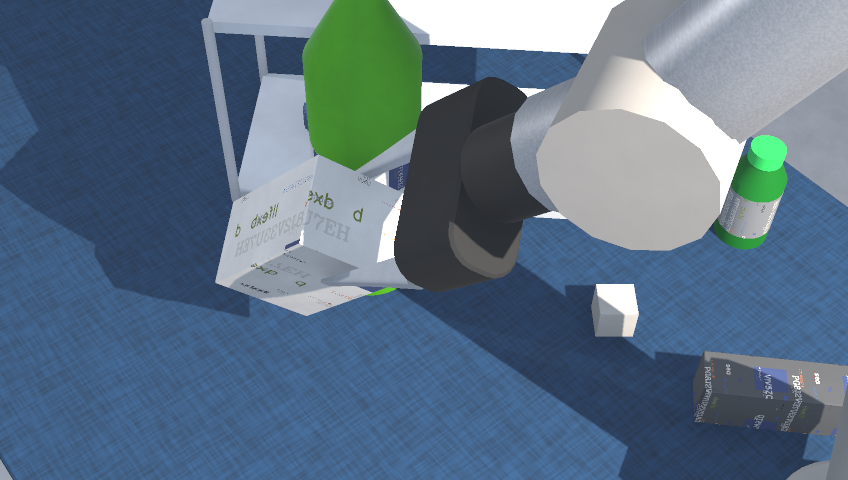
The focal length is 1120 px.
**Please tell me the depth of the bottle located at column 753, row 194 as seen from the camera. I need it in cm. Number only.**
95.7

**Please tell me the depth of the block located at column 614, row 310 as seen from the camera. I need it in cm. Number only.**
92.4

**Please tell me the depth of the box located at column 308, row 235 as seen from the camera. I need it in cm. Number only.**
74.7

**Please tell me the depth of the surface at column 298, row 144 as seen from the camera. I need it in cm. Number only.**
107.2

